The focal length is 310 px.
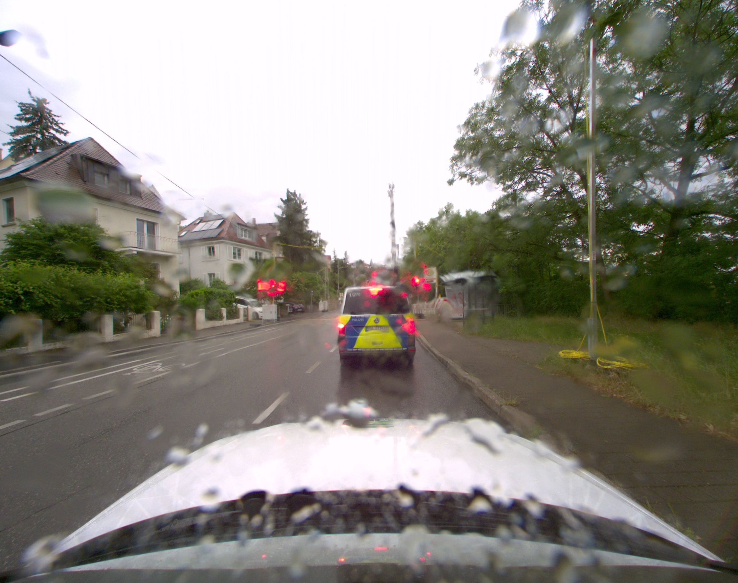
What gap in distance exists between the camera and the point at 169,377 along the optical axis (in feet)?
20.7

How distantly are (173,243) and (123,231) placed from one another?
3.63 meters

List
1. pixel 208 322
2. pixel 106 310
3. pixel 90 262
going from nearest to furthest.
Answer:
pixel 106 310 → pixel 90 262 → pixel 208 322

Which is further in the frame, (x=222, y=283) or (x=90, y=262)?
(x=222, y=283)

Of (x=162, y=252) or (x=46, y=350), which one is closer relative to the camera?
(x=46, y=350)

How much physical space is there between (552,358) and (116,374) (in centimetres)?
888

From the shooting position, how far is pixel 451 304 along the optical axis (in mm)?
19116

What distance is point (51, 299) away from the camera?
377 inches

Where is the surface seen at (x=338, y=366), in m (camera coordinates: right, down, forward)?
(-0.71, 1.68, 6.98)

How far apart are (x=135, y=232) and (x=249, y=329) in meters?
10.8

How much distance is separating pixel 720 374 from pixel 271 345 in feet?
35.6

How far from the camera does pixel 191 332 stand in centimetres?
1585

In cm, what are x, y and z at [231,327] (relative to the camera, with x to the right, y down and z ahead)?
(-836, 219, 1852)

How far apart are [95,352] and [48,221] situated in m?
9.03

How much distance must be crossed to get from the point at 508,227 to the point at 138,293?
1595 centimetres

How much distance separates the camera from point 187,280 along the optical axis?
32.5 m

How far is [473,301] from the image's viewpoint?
18.9 metres

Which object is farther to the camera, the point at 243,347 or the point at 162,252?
the point at 162,252

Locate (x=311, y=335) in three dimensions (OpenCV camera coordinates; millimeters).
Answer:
(-2753, 2056, 14562)

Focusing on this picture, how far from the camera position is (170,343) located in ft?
38.7

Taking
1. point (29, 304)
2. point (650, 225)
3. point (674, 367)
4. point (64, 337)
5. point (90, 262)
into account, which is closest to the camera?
point (674, 367)

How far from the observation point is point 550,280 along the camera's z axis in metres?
17.2

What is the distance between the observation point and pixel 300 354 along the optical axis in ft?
30.2
